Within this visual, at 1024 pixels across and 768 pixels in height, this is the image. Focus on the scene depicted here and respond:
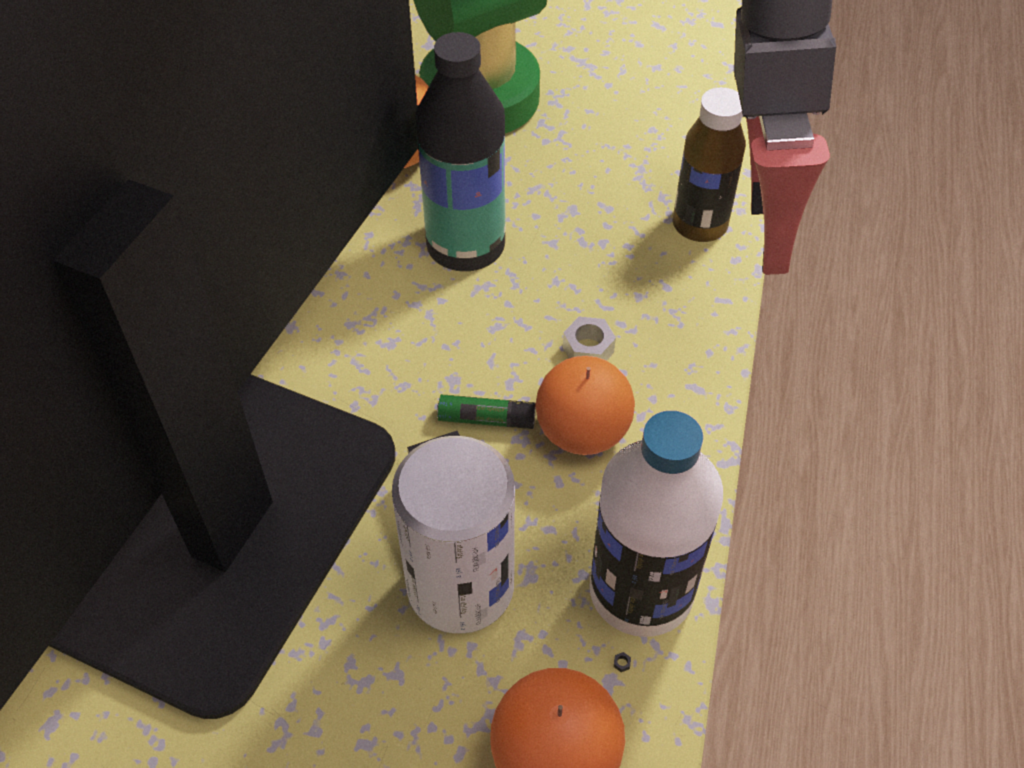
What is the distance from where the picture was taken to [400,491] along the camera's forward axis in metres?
0.612

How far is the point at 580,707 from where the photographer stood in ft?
1.969

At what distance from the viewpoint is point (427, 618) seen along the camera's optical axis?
2.253ft

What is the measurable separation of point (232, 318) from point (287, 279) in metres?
0.058

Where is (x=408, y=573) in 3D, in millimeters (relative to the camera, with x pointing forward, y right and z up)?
(660, -59, -108)

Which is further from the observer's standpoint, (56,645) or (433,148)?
(433,148)

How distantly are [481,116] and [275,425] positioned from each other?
0.247 meters

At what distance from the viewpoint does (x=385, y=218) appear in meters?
0.902

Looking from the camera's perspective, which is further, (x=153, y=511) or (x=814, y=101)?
(x=153, y=511)

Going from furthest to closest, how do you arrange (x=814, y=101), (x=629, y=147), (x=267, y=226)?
(x=629, y=147) → (x=267, y=226) → (x=814, y=101)

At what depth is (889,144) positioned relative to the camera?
209.3 centimetres

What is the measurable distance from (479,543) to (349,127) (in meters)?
0.279

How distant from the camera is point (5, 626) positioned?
0.560 m

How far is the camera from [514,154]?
3.101 feet

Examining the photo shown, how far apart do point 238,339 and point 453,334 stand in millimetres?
195

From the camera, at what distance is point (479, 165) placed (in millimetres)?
787

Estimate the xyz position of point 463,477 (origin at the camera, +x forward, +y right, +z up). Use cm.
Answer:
(61.7, -2.6, -5.0)
